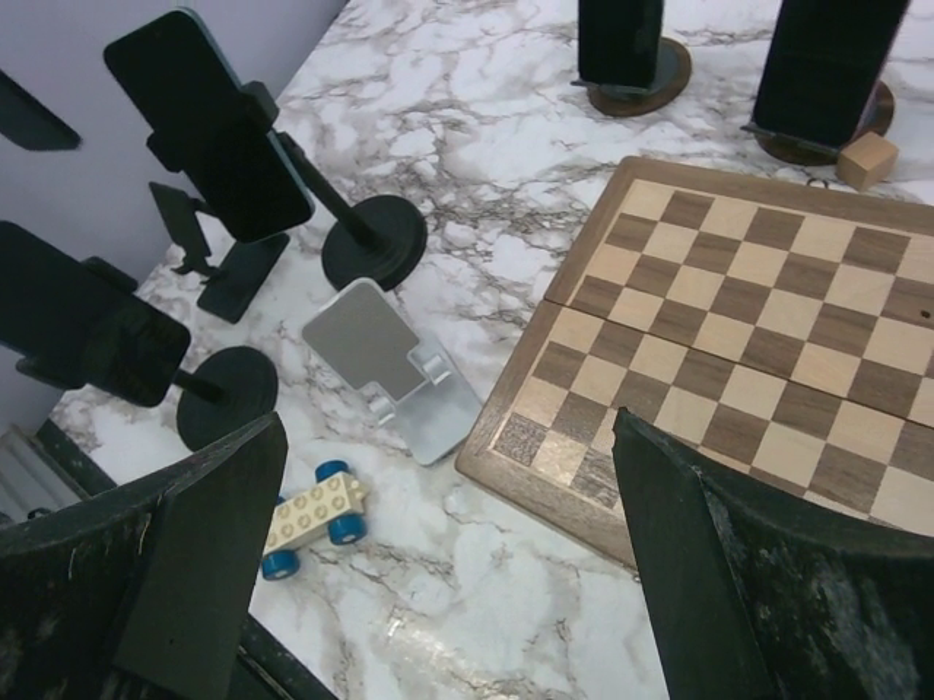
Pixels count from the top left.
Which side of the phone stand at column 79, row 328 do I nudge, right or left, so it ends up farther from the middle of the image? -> right
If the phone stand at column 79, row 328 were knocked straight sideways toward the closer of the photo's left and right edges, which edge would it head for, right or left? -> left
